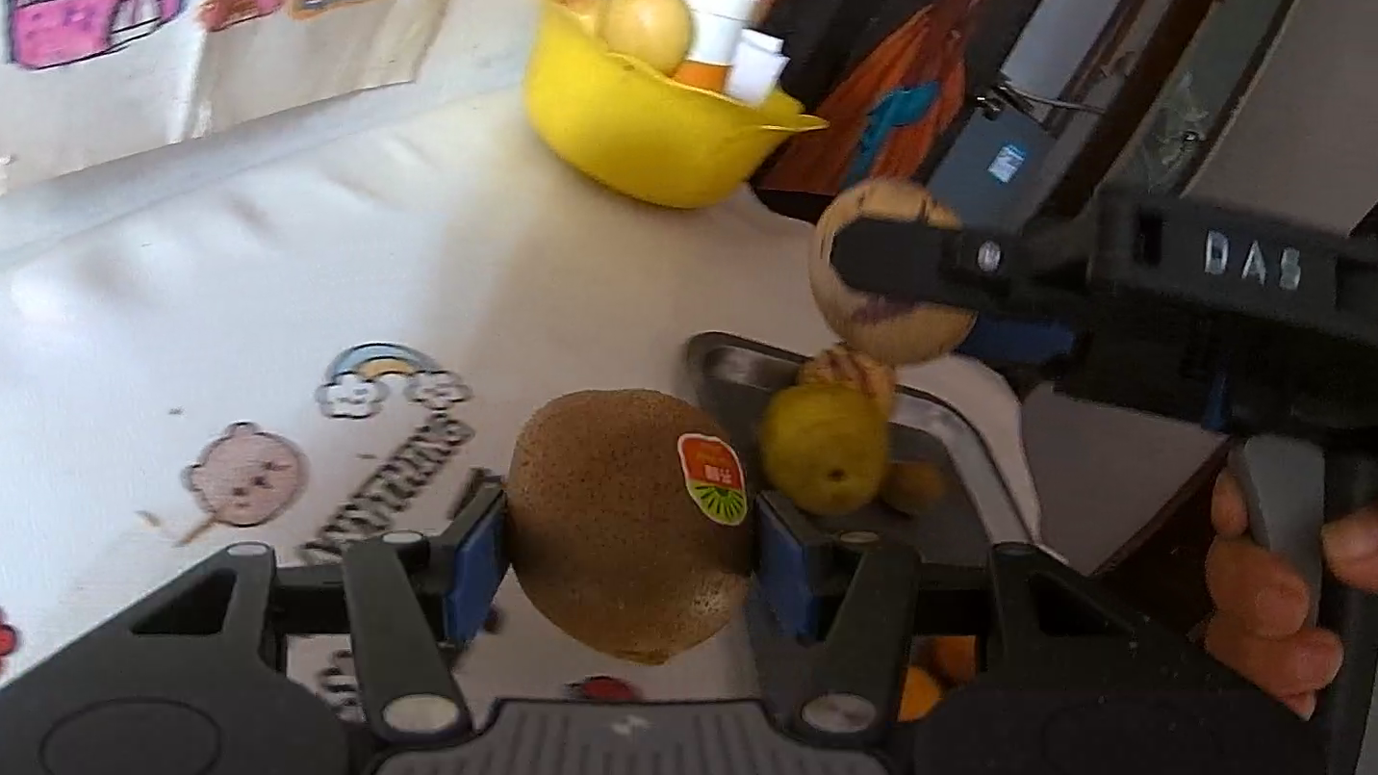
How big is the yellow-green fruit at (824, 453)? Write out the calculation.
Physical span ≈ 5.5 cm
Edge pixels: (824, 384), (824, 515)
Span in the image = 515 − 384 = 131 px
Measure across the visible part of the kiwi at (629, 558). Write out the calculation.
Physical span ≈ 5.5 cm
Edge pixels: (629, 391), (629, 660)
Span in the image = 660 − 391 = 269 px
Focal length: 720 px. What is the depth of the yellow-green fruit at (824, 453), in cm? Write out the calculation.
Distance = focal length × physical span / span in the image = 720 × 5.5 / 131 = 30.2 cm
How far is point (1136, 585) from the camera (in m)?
0.806
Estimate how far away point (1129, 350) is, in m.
0.172
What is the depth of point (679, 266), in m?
0.435
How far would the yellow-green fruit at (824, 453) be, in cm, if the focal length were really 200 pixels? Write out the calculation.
Distance = focal length × physical span / span in the image = 200 × 5.5 / 131 = 8.4 cm
